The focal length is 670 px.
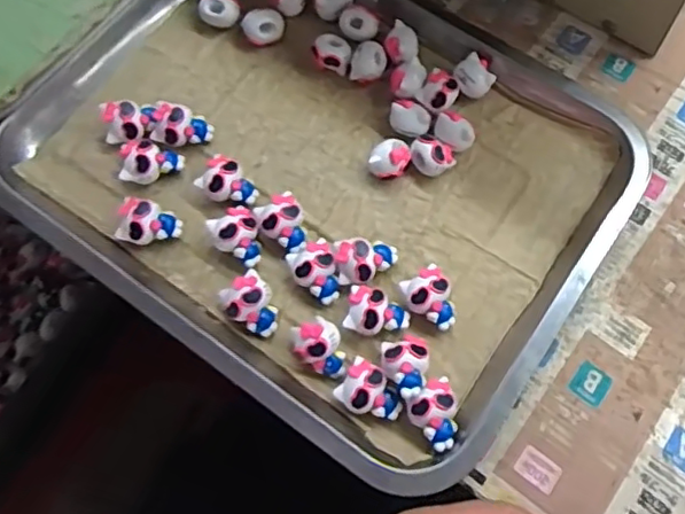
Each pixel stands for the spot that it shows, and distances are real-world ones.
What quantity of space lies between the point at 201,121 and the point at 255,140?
0.034 meters

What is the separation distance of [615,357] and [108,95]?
0.348m

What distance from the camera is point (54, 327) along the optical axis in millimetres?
613

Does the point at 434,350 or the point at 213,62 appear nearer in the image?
the point at 434,350

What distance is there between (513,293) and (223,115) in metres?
0.214

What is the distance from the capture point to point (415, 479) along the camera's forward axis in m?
0.345

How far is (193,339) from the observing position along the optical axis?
0.385m

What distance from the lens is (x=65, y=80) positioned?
43.8 centimetres

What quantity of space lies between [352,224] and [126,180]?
5.36 inches

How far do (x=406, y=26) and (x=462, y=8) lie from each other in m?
0.051

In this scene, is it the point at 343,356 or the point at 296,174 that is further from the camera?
the point at 296,174

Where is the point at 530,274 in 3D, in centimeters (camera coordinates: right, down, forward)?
(11.0, 1.0, 38.3)

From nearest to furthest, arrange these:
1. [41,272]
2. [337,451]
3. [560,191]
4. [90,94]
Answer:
[337,451], [560,191], [90,94], [41,272]

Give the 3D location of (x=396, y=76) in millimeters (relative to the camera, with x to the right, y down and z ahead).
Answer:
(35, -114, 413)

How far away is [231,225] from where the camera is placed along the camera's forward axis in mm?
392

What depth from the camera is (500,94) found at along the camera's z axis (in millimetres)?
420

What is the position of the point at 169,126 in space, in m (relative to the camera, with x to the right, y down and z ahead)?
(-0.102, -0.080, 0.420)

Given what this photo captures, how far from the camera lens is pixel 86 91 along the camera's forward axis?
17.44 inches

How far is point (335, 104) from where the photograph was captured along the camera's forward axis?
42.9cm

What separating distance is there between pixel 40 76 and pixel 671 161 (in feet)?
1.296

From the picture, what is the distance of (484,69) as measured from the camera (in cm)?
40.6

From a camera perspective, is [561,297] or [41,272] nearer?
[561,297]

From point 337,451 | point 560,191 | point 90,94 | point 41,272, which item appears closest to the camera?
point 337,451
